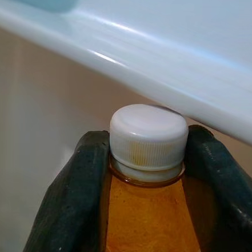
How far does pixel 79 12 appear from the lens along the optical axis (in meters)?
0.133

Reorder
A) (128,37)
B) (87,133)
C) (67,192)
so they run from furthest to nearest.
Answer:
(128,37) > (87,133) > (67,192)

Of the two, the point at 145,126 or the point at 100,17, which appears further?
the point at 100,17

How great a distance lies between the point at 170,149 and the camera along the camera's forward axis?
0.239 feet

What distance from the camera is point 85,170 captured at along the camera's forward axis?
0.065 meters

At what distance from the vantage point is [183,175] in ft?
0.266

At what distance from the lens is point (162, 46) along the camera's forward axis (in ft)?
0.387

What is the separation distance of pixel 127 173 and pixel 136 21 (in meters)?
0.086

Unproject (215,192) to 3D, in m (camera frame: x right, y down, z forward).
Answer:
(0.024, 0.018, 0.062)

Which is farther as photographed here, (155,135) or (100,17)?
(100,17)

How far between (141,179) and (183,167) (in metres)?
0.016

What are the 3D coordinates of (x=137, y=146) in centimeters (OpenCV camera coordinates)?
(0.4, 0.6, 7.2)

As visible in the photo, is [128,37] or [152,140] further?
[128,37]

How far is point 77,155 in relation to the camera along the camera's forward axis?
0.236ft

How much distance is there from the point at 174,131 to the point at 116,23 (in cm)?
8.2

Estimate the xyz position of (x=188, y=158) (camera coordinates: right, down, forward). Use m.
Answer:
(0.021, 0.011, 0.078)

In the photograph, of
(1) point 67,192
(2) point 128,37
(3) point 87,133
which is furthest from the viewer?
(2) point 128,37

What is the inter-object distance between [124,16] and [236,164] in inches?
3.85

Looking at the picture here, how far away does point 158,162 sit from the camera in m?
0.073

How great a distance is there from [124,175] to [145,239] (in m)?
0.031

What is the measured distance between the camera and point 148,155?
0.237ft

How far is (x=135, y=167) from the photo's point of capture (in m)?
0.074
